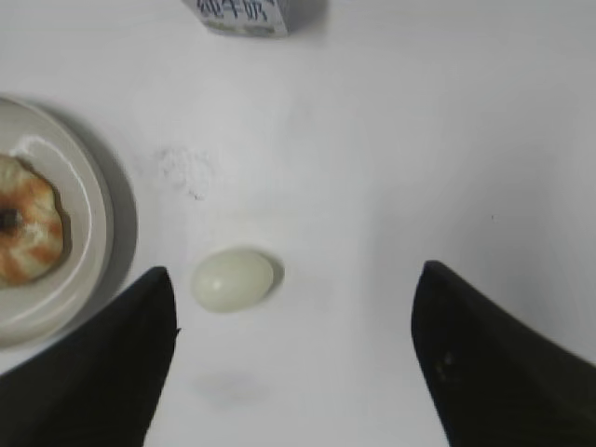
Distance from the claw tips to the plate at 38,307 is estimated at 325 mm.
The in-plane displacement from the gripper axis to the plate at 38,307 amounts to 201 mm left and 152 mm down.
